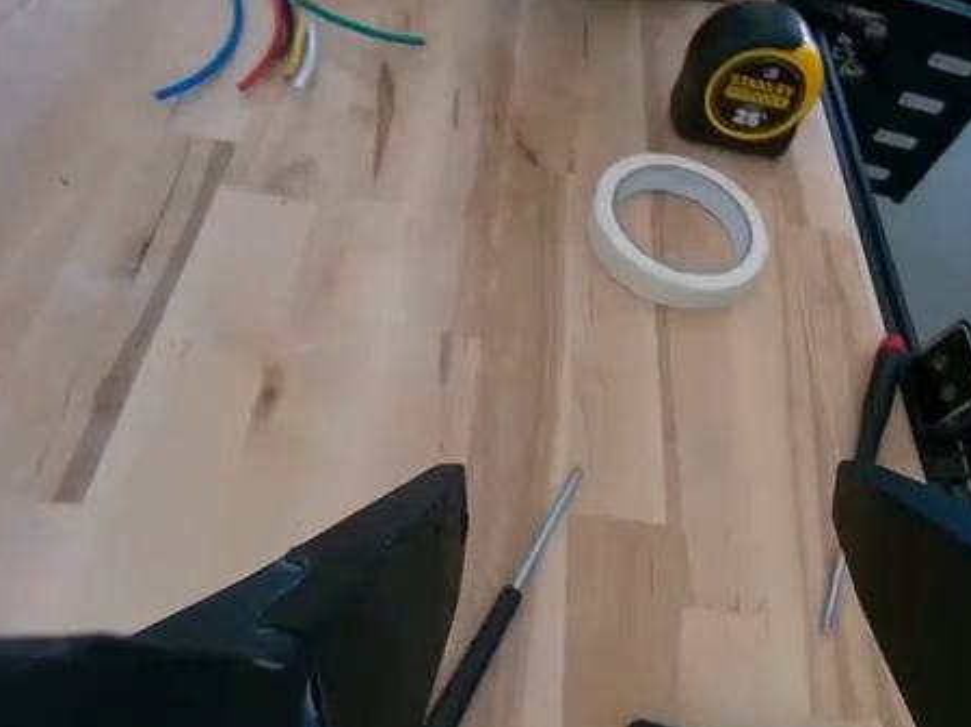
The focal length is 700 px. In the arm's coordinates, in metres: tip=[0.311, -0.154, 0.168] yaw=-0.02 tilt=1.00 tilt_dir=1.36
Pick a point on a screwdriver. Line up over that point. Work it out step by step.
Screwdriver: pixel (455, 702)
Where the gripper would land: (478, 705)
Gap right in the image ≈ -0.009 m
Gap up in the image ≈ 0.000 m
Image right, in the arm's axes = (cos(yaw), sin(yaw)) = (cos(-0.02), sin(-0.02)) = (1.000, -0.020)
Image up, in the arm's axes = (-sin(yaw), cos(yaw)) = (0.020, 1.000)
Move = gap right × image right + gap up × image up = -0.009 × (1.000, -0.020) + 0.000 × (0.020, 1.000) = (-0.009, 0.000) m
Target = tip + move = (0.311, -0.154) + (-0.009, 0.000) = (0.302, -0.154) m
Length of the move = √((-0.009)² + 0.000²) = 0.009 m
Lined up before moving (within 0.02 m)? 0.009 < 0.02, so yes
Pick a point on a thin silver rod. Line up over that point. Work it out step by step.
Thin silver rod: pixel (574, 477)
Where the gripper would land: (478, 705)
Gap right in the image ≈ 0.032 m
Gap up in the image ≈ 0.092 m
Image right, in the arm's axes = (cos(yaw), sin(yaw)) = (cos(-0.02), sin(-0.02)) = (1.000, -0.020)
Image up, in the arm's axes = (-sin(yaw), cos(yaw)) = (0.020, 1.000)
Move = gap right × image right + gap up × image up = 0.032 × (1.000, -0.020) + 0.092 × (0.020, 1.000) = (0.034, 0.091) m
Target = tip + move = (0.311, -0.154) + (0.034, 0.091) = (0.345, -0.063) m
Length of the move = √(0.034² + 0.091²) = 0.097 m
Lined up before moving (within 0.02 m)? 0.097 ≥ 0.02, so no
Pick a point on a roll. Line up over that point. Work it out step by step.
Roll: pixel (664, 174)
Where the gripper would land: (478, 705)
Gap right in the image ≈ 0.078 m
Gap up in the image ≈ 0.283 m
Image right, in the arm's axes = (cos(yaw), sin(yaw)) = (cos(-0.02), sin(-0.02)) = (1.000, -0.020)
Image up, in the arm's axes = (-sin(yaw), cos(yaw)) = (0.020, 1.000)
Move = gap right × image right + gap up × image up = 0.078 × (1.000, -0.020) + 0.283 × (0.020, 1.000) = (0.084, 0.281) m
Target = tip + move = (0.311, -0.154) + (0.084, 0.281) = (0.395, 0.127) m
Length of the move = √(0.084² + 0.281²) = 0.293 m
Lined up before moving (within 0.02 m)? 0.293 ≥ 0.02, so no
